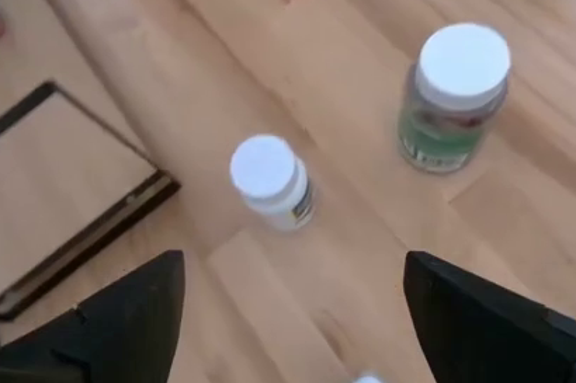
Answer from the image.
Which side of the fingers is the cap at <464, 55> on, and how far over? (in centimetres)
Taken left-right from the claw, the cap at <464, 55> is located 11.1 centimetres to the right.
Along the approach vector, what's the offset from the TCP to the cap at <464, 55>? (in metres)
Ignoring sideways offset, the cap at <464, 55> is ahead of the fingertips along the approach axis by 0.181 metres.
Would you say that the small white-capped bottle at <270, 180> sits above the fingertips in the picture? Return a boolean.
True.
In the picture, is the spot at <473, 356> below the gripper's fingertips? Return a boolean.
True.
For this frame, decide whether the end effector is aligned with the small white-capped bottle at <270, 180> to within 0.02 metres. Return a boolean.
false
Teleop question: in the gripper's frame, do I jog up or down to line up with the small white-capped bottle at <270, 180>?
In the gripper's own frame, the vertical direction toward the small white-capped bottle at <270, 180> is down.
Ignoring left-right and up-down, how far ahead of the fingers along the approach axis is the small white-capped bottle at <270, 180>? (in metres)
The small white-capped bottle at <270, 180> lies ahead of the gripper tips, along the gripper axis, by 0.182 metres.
